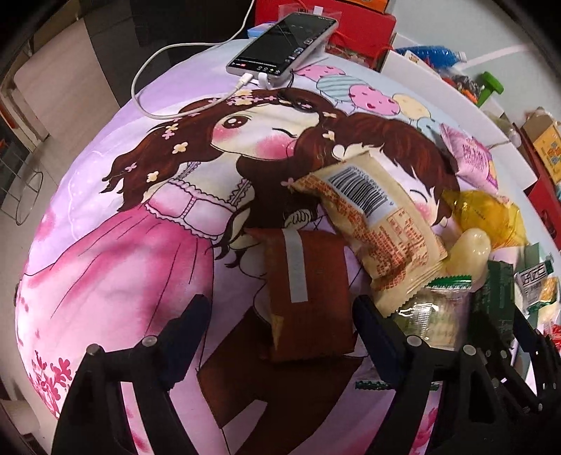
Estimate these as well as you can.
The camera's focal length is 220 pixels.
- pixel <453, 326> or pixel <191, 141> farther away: pixel <191, 141>
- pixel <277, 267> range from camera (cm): 10
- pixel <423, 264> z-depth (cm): 9
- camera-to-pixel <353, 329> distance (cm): 11
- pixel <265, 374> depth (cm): 11
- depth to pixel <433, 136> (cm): 18
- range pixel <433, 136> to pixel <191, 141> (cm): 26
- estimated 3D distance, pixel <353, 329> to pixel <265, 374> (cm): 6
